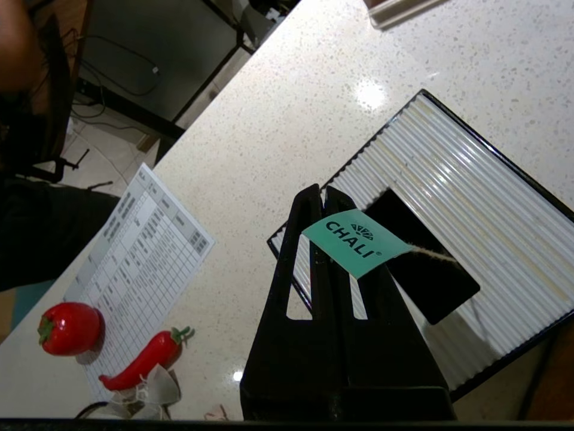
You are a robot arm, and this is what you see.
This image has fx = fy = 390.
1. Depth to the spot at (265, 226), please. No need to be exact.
About 0.45 meters.
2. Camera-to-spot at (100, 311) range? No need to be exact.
About 0.58 meters.
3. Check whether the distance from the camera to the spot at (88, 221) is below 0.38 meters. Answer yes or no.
No.
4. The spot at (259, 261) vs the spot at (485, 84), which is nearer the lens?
The spot at (485, 84).
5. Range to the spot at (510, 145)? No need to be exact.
About 0.33 meters.
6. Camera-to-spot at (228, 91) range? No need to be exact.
About 0.53 meters.
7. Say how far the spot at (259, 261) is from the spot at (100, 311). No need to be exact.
About 0.30 meters.
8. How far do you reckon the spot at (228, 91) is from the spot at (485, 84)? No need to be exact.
About 0.32 meters.
